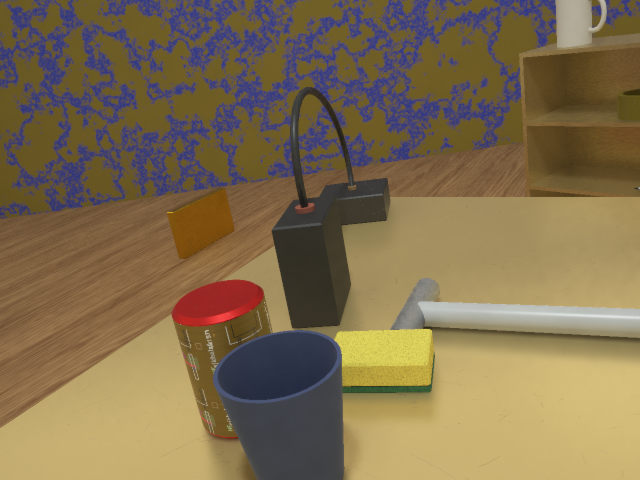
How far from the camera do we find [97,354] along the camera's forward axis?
78.04 inches

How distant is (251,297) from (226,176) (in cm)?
364.0

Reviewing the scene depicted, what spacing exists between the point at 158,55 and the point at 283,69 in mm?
814

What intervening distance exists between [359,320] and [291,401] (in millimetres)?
278

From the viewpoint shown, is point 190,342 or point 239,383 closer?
point 239,383

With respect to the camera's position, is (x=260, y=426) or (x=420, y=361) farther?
(x=420, y=361)

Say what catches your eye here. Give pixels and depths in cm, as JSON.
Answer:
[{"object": "cup", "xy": [293, 421], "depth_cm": 35.5}, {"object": "hammer", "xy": [512, 316], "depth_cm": 53.4}]

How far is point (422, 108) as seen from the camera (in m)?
3.739

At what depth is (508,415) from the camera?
44.0cm

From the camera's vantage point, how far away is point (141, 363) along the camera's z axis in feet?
2.010

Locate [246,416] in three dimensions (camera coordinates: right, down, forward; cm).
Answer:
(-4.5, 10.8, 35.7)

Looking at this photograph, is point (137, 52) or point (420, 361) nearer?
point (420, 361)

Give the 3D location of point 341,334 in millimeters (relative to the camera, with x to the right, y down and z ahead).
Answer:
(20, 87, 539)

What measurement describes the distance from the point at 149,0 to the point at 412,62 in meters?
1.687

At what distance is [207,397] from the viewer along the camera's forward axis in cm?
45.6

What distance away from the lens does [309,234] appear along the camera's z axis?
582mm

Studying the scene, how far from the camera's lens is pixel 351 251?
2.661 feet

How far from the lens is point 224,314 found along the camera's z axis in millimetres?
433
